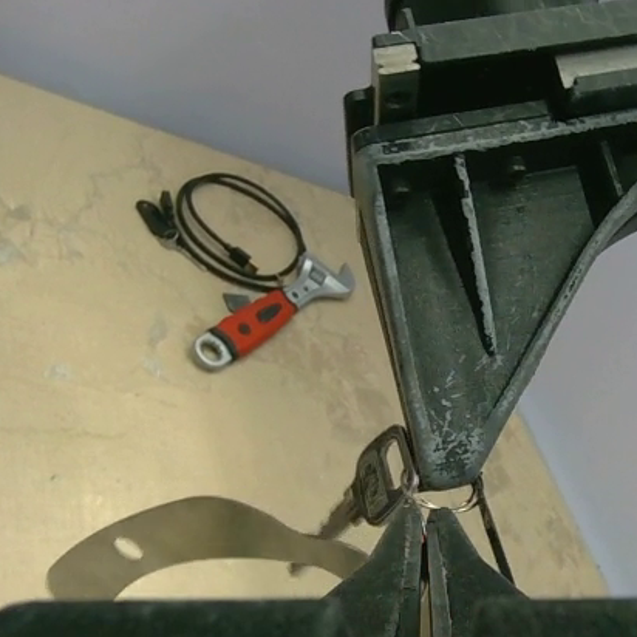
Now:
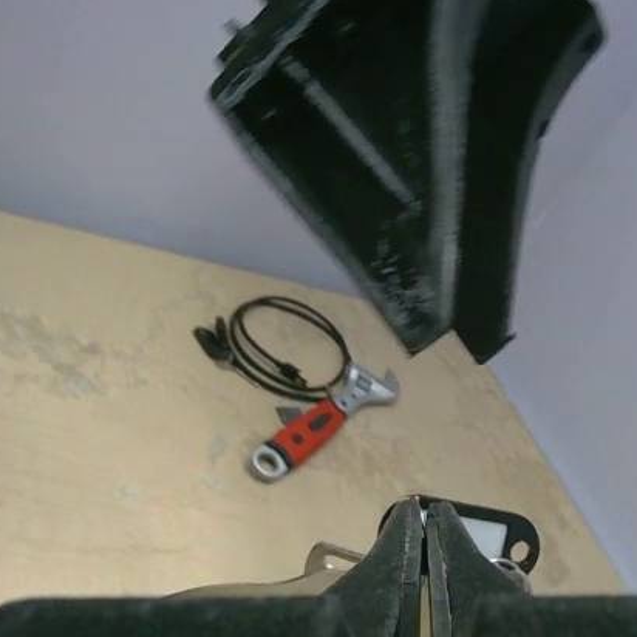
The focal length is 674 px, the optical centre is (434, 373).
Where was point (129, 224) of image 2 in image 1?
[65, 77]
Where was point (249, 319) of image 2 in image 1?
[198, 196]
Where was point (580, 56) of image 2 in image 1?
moved
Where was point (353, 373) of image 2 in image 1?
[307, 264]
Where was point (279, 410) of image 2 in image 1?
[226, 297]
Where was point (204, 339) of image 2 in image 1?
[148, 214]
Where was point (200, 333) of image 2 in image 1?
[143, 206]
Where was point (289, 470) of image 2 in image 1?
[234, 361]
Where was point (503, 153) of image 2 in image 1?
moved
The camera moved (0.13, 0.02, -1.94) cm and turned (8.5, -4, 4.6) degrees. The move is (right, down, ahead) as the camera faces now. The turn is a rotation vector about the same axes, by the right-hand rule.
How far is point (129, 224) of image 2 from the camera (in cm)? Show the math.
Match in image 1: (65, 77)
Lens distortion: small
Without the rotation = (65, 77) rotated by (-8.5, 4, -4.6) degrees = (123, 223)
Parallax in x = 123 - 129 = -6 px, too small to triangulate
Depth by eye: about 73.3 cm
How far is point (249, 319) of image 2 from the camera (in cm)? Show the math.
Match in image 1: (198, 196)
Lens distortion: small
Without the rotation = (198, 196) rotated by (-8.5, 4, -4.6) degrees = (246, 319)
Parallax in x = 246 - 249 = -3 px, too small to triangulate
Depth by eye: about 74.3 cm
